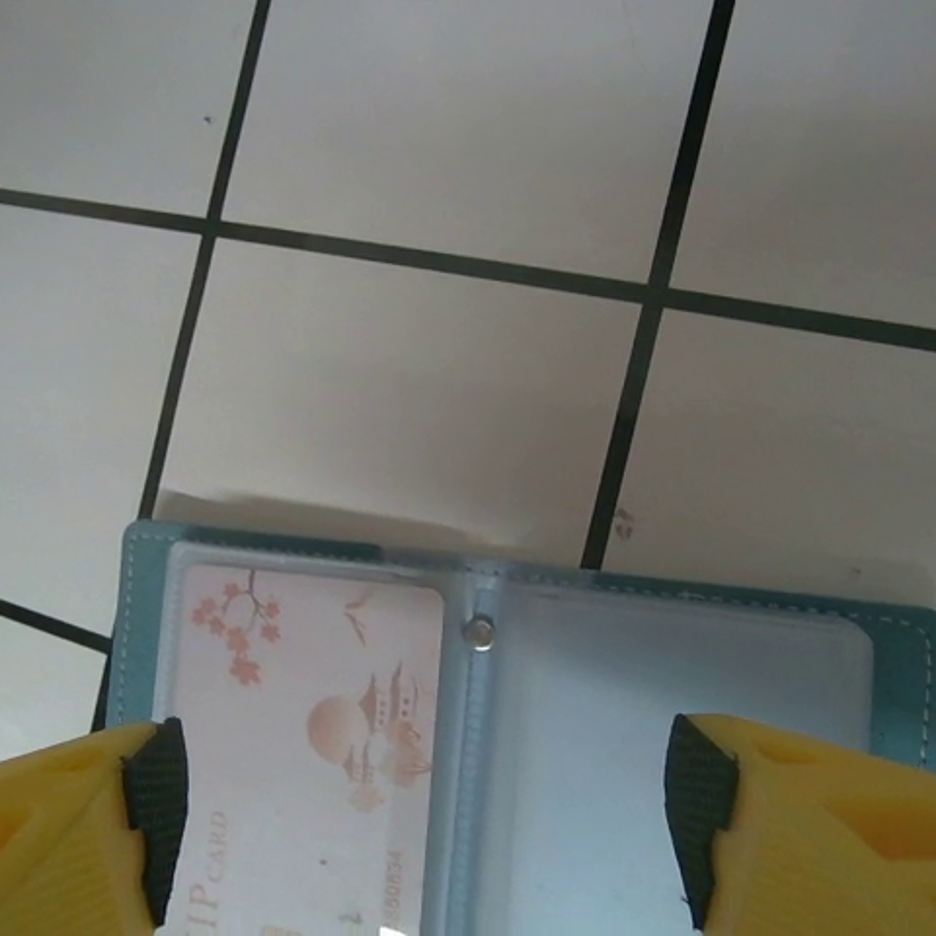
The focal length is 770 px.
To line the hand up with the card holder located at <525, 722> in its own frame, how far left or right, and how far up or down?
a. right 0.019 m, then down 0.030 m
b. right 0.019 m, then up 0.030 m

a.

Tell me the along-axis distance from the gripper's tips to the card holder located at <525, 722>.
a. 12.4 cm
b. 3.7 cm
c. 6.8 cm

b.

